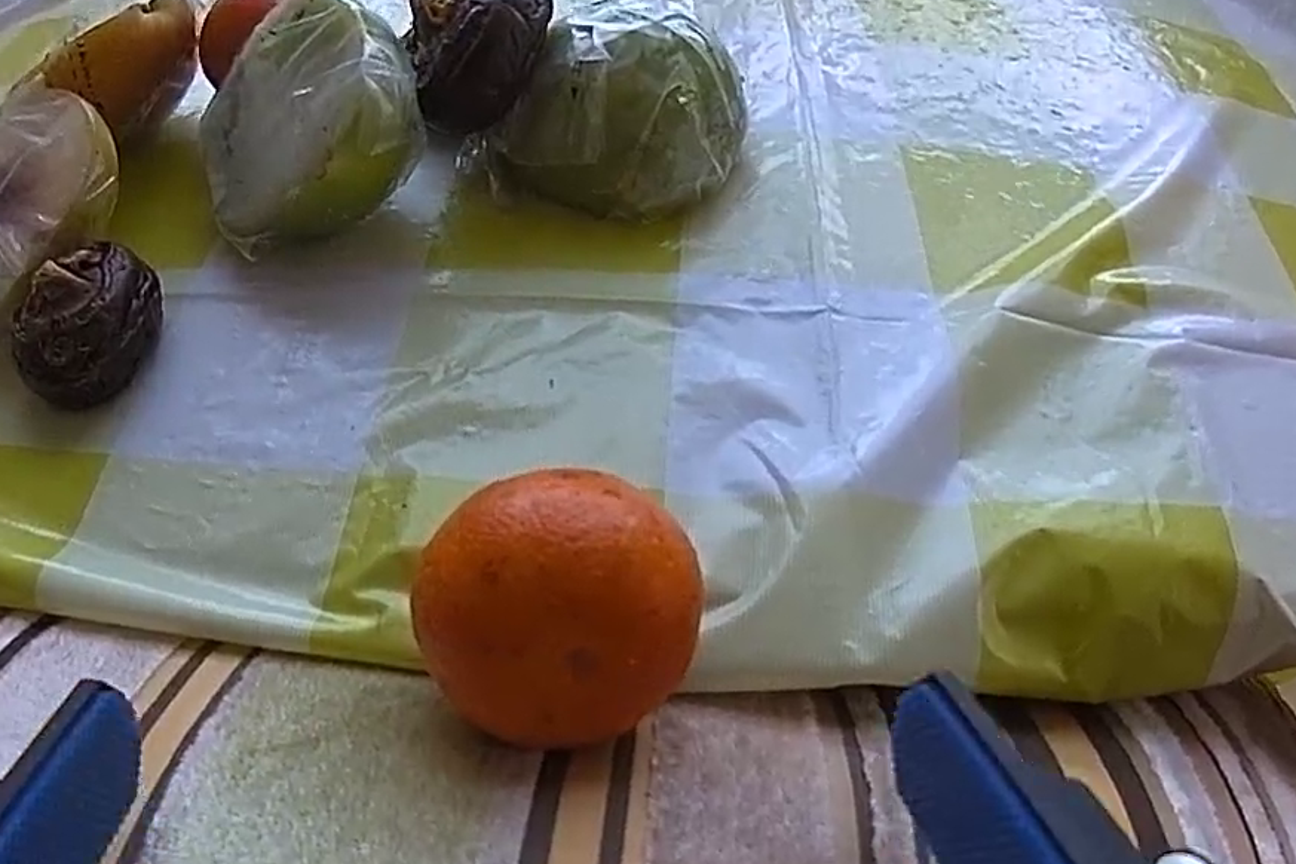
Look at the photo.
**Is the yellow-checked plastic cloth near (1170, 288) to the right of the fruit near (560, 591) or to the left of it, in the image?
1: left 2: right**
2

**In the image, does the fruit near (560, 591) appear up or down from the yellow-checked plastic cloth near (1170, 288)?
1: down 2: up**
1

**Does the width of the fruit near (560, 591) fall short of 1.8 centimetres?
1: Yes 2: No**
2

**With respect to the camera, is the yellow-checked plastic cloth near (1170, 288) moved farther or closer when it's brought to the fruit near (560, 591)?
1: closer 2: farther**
1

